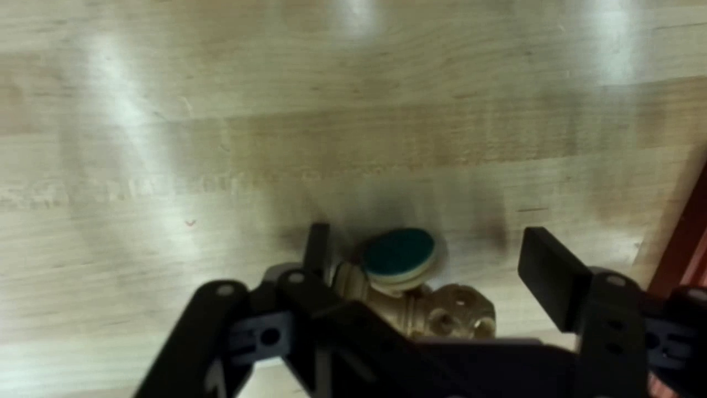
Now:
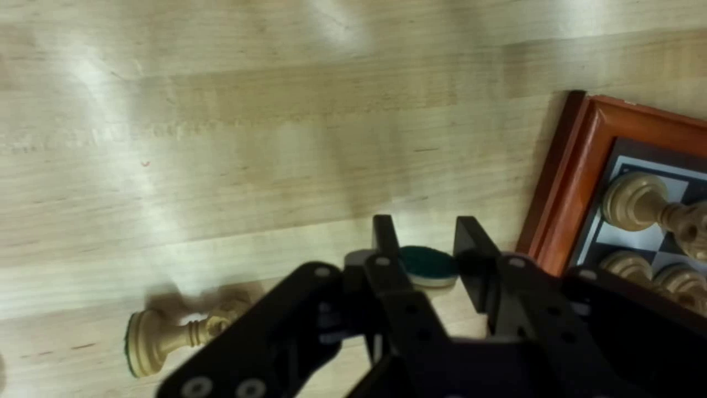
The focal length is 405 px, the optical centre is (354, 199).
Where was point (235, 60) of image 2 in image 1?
[307, 99]
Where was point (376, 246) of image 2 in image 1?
on the gripper
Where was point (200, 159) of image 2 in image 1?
[257, 218]
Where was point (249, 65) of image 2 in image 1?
[323, 105]
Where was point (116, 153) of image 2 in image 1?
[155, 210]
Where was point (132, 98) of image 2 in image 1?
[178, 143]
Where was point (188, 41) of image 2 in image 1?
[250, 75]
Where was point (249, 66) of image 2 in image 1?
[323, 106]
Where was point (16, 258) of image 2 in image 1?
[32, 332]
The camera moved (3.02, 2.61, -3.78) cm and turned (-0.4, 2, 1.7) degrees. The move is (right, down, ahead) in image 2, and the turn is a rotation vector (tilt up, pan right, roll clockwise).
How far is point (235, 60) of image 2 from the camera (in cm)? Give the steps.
In image 1: (307, 99)
Lens distortion: small
Without the rotation = (307, 99) rotated by (0.4, -2, -1.7) degrees = (290, 97)
Shift in x = 290 - 235 = 55 px
Pixels from centre = 290 - 354 = -64 px
Depth = (focal length * move right - pixels from centre * move ahead) / shift = (405 * 3.02 - (-64) * (-3.78)) / 55 = (1223.1 - 241.92) / 55 = 981.18 / 55 = 17.8 cm
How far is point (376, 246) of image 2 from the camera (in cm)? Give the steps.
In image 1: it moves with the camera, so can't triangulate
Depth by eye ≈ 14.4 cm
